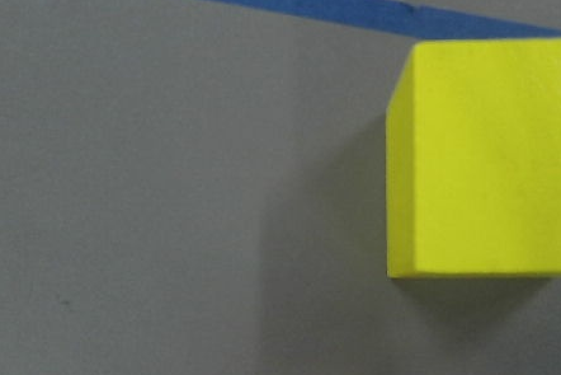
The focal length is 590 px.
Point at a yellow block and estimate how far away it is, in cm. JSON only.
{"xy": [518, 139], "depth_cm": 12.7}
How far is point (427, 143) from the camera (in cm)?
12.9
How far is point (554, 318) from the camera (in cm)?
17.3
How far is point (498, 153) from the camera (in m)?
0.13
